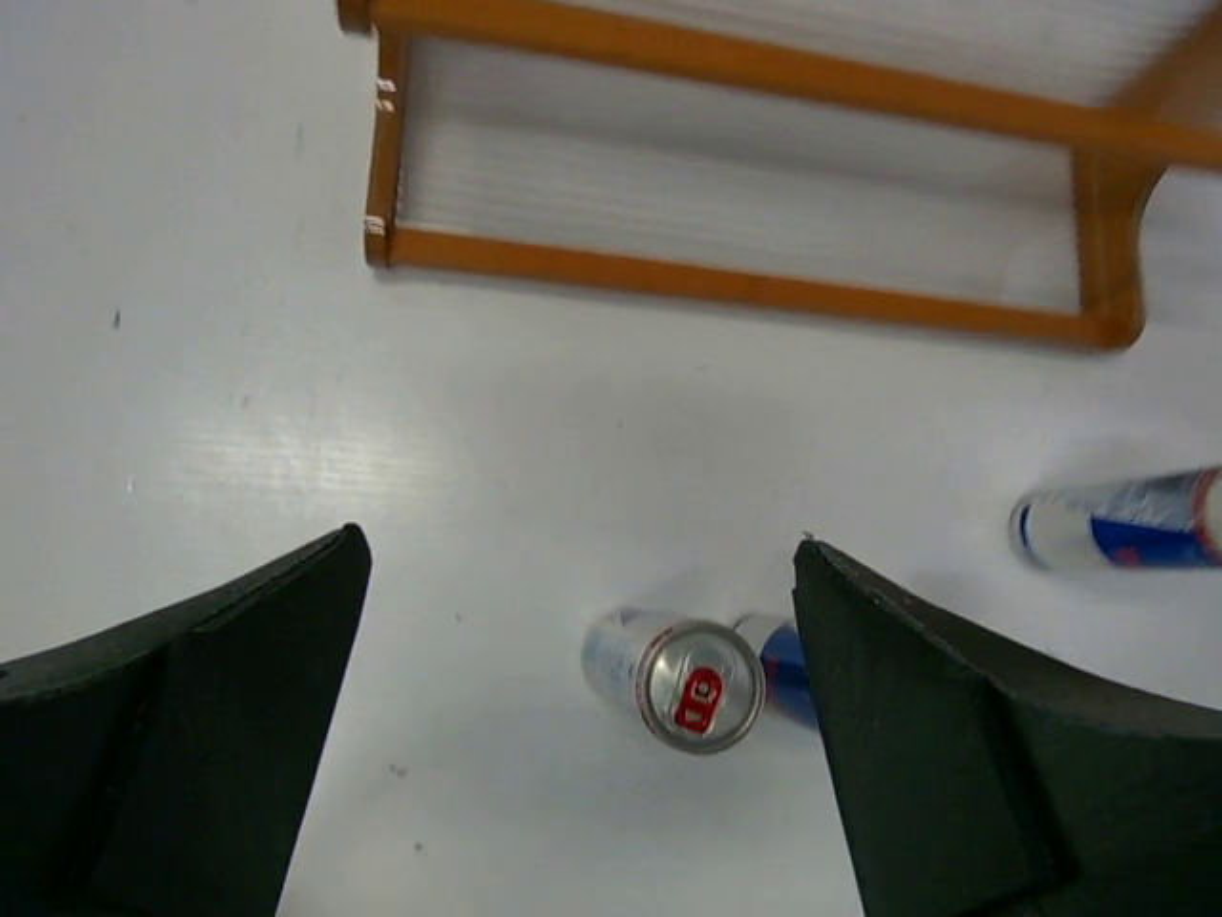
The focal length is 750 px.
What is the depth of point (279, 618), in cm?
11.2
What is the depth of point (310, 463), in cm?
40.4
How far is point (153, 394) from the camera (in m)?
0.39
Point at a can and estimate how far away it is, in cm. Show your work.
Position in the image: (690, 677)
Edge pixels: (642, 715), (712, 623)
Apparent size = √((712 - 642)² + (715 - 623)²) = 116 px
Real size ≈ 4.6 cm
Depth = focal length · real size / apparent size = 750 · 4.6 / 116 = 29.7 cm
